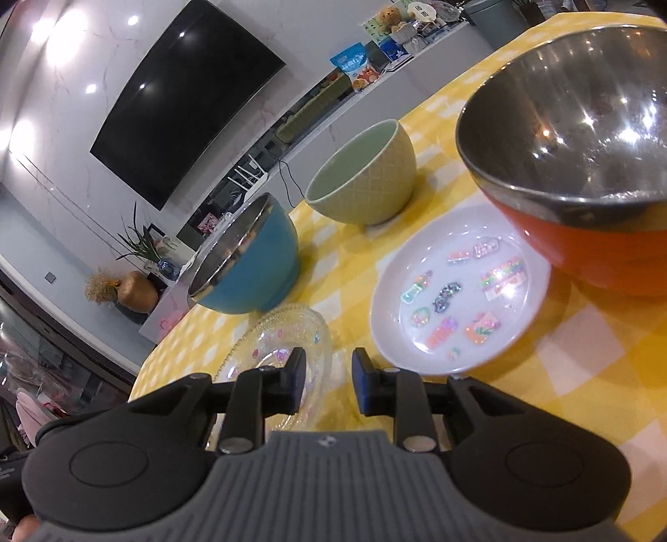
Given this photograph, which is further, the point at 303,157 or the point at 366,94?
the point at 303,157

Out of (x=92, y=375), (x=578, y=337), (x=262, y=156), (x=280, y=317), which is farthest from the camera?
(x=92, y=375)

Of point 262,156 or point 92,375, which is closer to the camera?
point 262,156

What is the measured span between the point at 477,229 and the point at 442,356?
76 mm

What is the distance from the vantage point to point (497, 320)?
4.73 inches

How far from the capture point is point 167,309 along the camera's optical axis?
6.714 feet

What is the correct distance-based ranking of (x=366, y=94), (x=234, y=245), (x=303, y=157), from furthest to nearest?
(x=303, y=157)
(x=366, y=94)
(x=234, y=245)

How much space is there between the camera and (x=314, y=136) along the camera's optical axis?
4.691 feet

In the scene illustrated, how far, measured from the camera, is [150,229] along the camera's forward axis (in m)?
1.91

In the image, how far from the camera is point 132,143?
4.785ft

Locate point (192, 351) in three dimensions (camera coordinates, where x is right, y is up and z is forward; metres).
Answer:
(-0.195, -0.101, 0.410)

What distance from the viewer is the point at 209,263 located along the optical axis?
33.1 cm

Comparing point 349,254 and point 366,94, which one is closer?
point 349,254

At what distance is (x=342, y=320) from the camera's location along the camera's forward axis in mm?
201

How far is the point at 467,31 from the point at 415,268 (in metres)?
1.55

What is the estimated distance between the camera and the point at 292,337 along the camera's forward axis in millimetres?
197

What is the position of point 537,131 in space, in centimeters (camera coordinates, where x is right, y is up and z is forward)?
(9.5, 6.8, 10.8)

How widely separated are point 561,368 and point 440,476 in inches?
2.96

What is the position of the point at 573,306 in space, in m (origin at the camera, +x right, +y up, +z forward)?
(0.096, -0.010, 0.096)

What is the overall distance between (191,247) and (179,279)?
24.6 centimetres

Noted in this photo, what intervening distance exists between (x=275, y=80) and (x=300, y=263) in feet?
5.06

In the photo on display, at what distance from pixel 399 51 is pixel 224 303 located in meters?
1.64

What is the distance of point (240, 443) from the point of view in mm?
56
